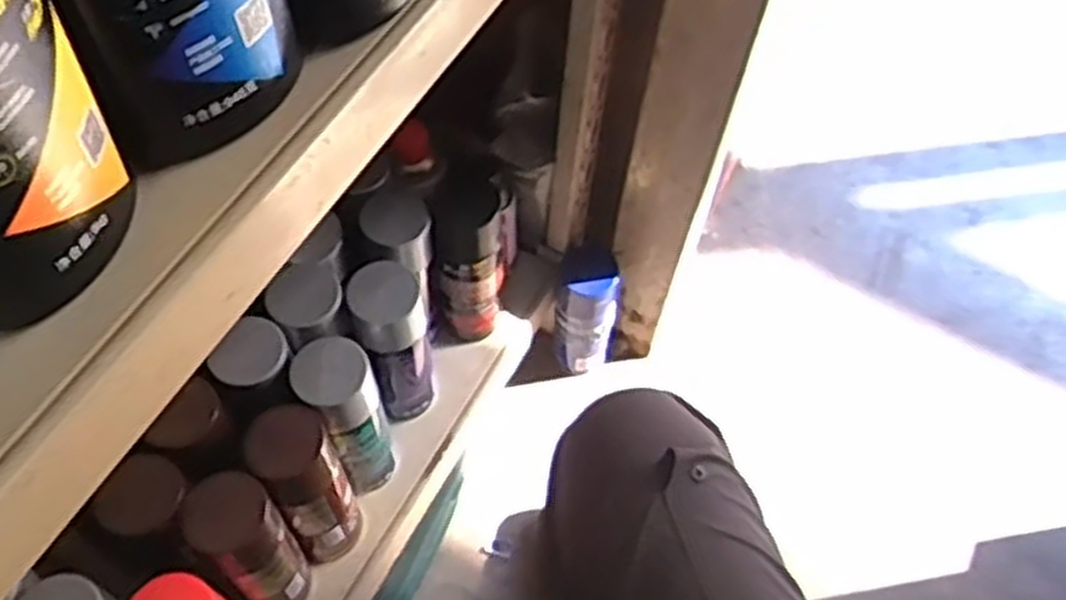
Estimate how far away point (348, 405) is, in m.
0.775
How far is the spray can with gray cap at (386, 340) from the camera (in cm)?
83.1
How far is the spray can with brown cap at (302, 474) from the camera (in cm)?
76.5
